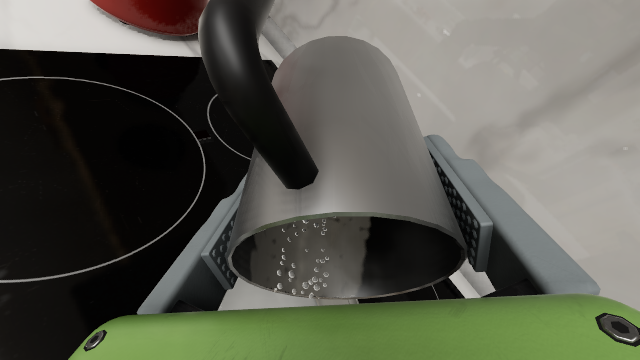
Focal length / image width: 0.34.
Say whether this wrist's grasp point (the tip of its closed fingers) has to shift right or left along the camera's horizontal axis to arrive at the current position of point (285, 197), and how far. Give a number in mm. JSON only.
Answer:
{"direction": "left", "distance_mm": 23}

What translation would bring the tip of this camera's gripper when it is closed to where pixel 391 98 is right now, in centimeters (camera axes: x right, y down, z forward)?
(1.9, -2.8, -4.1)

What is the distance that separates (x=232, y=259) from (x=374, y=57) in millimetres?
120

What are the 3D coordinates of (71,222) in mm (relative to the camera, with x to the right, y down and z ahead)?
(-195, 33, 187)

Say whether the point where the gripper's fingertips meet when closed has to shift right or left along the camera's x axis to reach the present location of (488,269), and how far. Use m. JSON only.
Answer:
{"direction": "right", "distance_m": 0.042}

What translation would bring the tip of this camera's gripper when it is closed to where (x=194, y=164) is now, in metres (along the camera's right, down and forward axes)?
(-0.152, -0.009, 0.119)

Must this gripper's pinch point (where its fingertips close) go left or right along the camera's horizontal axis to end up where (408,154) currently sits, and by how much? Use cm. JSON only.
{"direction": "right", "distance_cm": 1.8}

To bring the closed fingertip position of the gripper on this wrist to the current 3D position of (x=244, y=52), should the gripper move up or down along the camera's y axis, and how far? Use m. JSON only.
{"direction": "up", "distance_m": 0.016}

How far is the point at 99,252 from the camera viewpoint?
185 millimetres

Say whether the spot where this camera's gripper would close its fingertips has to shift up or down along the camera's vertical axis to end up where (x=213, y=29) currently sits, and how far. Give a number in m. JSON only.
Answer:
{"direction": "up", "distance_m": 0.020}

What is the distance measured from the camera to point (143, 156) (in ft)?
0.795

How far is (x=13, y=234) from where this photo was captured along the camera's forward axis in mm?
168

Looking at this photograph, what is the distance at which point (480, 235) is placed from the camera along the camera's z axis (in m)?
0.072

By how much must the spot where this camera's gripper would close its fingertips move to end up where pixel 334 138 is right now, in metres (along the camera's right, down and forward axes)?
(-0.008, -0.006, -0.065)

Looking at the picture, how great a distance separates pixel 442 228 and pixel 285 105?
0.077 meters

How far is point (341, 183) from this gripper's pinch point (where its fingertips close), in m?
0.078

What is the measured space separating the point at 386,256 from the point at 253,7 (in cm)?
12.8

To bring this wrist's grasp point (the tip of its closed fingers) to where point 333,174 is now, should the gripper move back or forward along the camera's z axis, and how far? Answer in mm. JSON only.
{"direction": "back", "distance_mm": 75}

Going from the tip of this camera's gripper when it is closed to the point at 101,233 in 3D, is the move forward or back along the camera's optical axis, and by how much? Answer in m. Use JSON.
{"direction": "forward", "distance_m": 0.047}

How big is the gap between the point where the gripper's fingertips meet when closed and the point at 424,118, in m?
0.254
